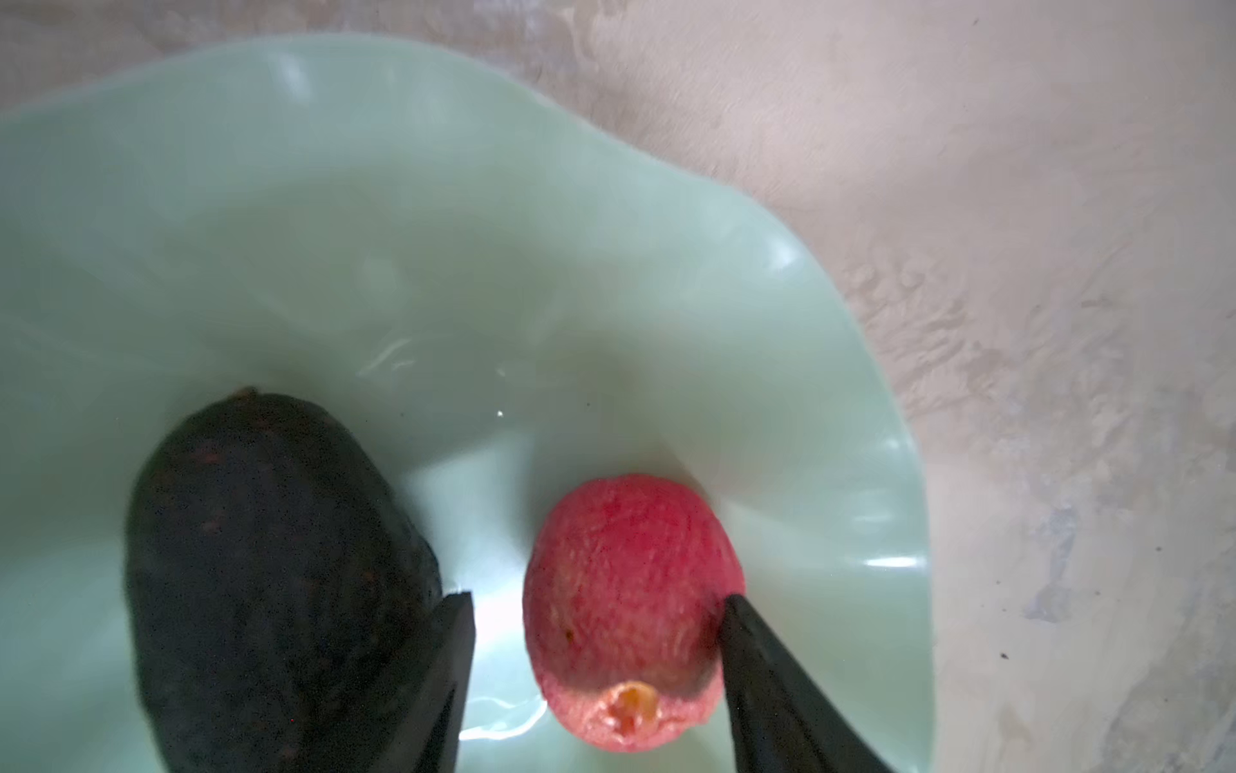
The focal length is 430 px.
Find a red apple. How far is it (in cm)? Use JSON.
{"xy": [633, 578], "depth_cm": 8.6}
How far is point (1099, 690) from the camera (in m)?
0.224
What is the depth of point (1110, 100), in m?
0.178
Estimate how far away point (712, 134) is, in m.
0.138
